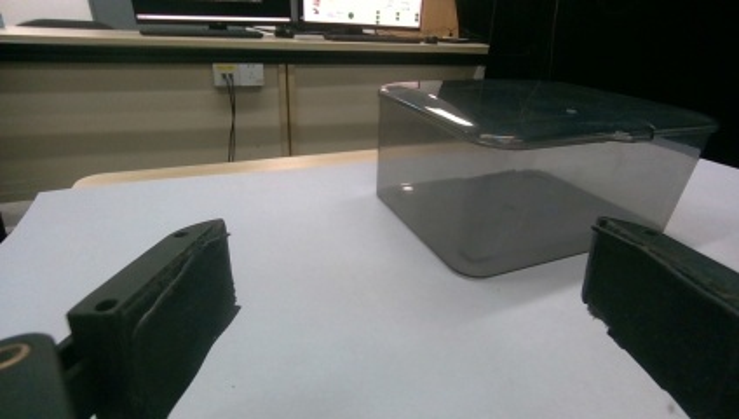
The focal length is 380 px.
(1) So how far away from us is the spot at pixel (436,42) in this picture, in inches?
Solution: 70.6in
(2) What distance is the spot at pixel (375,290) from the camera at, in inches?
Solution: 9.7in
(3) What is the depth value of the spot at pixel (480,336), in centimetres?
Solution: 21.5cm
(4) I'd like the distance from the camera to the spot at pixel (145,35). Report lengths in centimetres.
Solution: 134.0cm
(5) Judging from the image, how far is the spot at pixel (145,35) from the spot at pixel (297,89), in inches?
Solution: 21.9in
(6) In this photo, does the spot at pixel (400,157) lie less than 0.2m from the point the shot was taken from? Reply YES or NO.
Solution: NO
